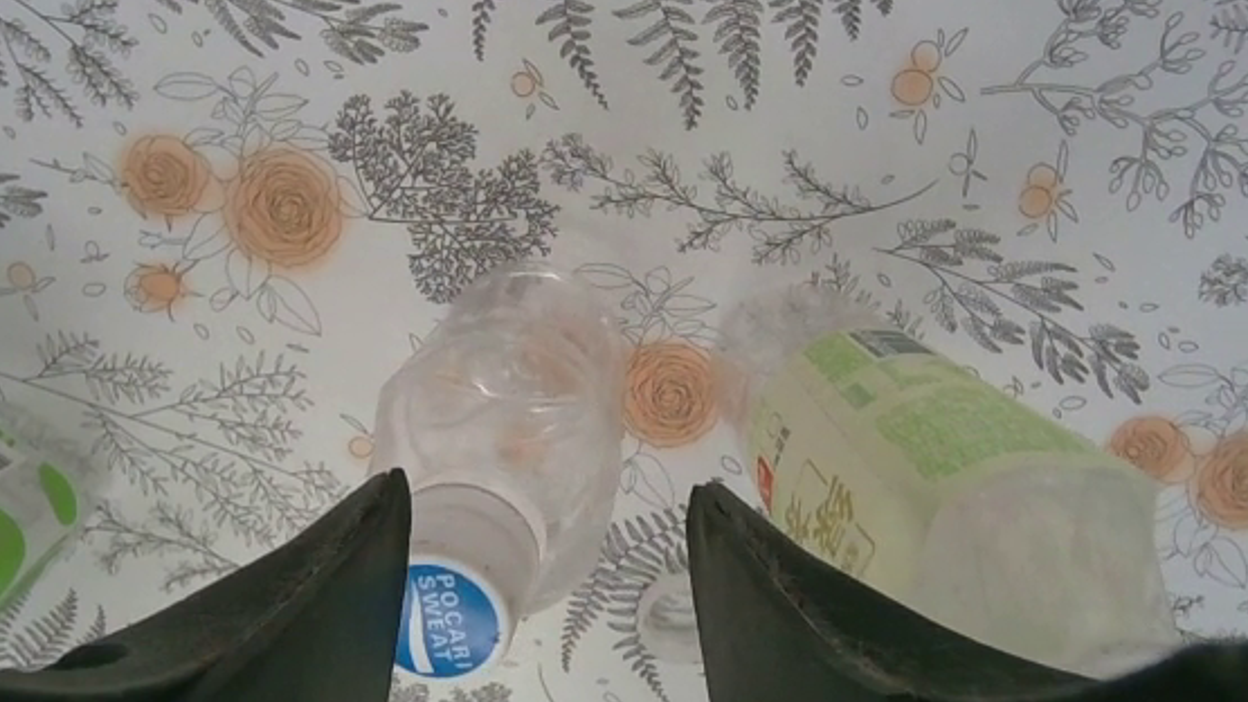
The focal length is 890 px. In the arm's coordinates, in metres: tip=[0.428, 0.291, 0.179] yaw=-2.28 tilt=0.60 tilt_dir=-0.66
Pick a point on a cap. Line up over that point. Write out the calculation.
Cap: pixel (471, 547)
Where the gripper would land: (567, 319)
Error right in the image ≈ -0.014 m
Error up in the image ≈ -0.012 m
Image right, in the arm's axes = (cos(yaw), sin(yaw)) = (cos(-2.28), sin(-2.28)) = (-0.651, -0.759)
Image up, in the arm's axes = (-sin(yaw), cos(yaw)) = (0.759, -0.651)
Move = error right · image right + error up · image up = -0.014 · (-0.651, -0.759) + (-0.012) · (0.759, -0.651) = (0.000, 0.018) m
Goal = tip + move = (0.428, 0.291) + (0.000, 0.018) = (0.428, 0.309) m
Distance to move = √(0.000² + 0.018²) = 0.018 m
Lined up already (within 0.02 m)? 0.018 < 0.02, so yes
